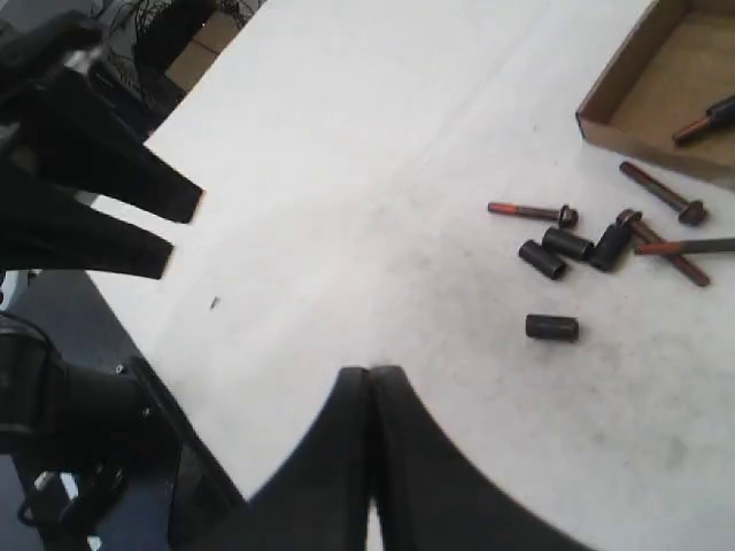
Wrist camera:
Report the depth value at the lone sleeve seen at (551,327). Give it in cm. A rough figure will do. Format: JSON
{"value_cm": 40}
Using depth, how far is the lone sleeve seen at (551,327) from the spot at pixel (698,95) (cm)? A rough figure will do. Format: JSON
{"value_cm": 22}
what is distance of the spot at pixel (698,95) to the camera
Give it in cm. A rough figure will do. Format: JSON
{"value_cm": 44}
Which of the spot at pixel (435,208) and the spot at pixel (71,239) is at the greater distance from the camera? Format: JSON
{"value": "spot at pixel (435,208)"}
